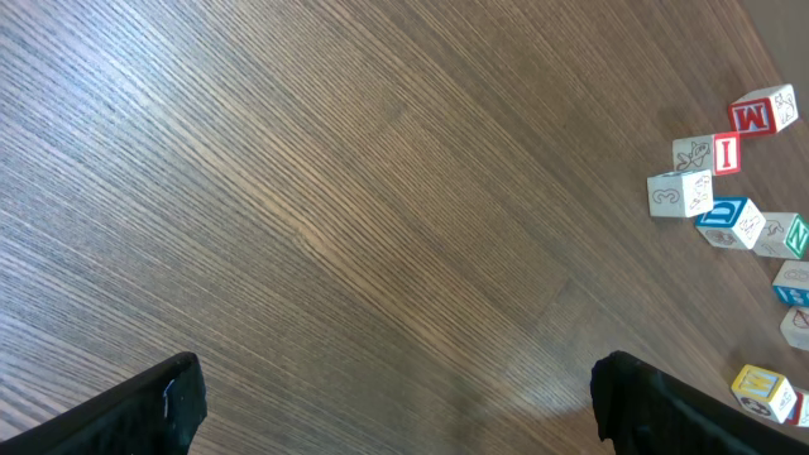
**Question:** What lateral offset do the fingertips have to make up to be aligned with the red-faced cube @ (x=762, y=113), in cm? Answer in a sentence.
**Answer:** The lateral offset of the red-faced cube @ (x=762, y=113) from the gripper fingertips is 28.2cm right.

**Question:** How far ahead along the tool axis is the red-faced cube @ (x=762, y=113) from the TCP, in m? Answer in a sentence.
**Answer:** The fingertips would draw level with the red-faced cube @ (x=762, y=113) after a forward move of 0.260m.

